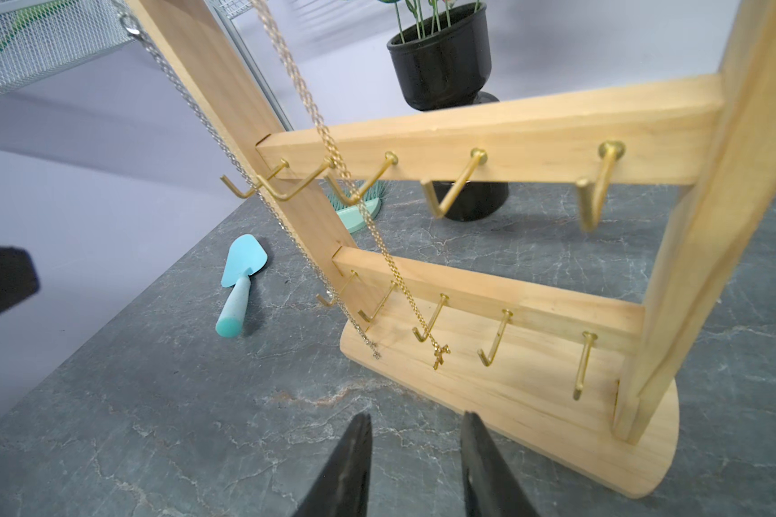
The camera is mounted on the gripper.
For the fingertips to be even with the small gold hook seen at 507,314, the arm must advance 7cm.
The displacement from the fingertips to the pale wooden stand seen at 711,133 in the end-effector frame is 7cm to the right, 8cm up and 1cm forward.
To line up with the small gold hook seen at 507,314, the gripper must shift right.
